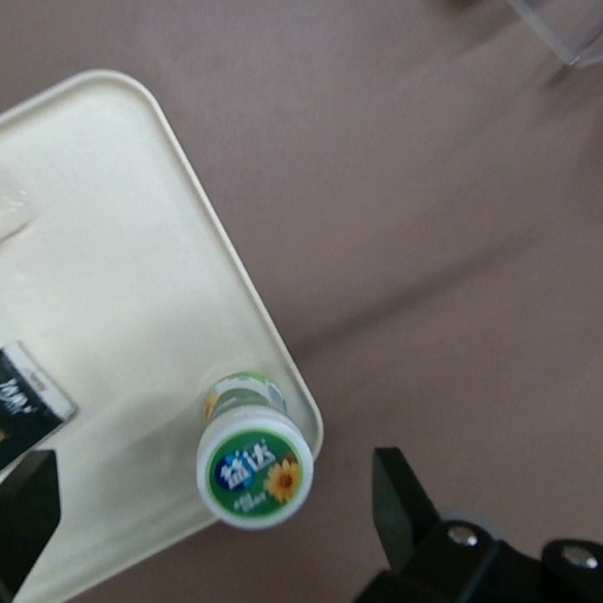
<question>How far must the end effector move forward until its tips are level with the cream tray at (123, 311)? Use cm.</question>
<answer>16.3 cm</answer>
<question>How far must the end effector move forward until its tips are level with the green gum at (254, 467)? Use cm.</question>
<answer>5.6 cm</answer>
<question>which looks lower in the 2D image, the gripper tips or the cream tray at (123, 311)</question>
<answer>The gripper tips</answer>
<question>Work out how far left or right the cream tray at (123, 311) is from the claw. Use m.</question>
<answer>Left by 0.068 m</answer>
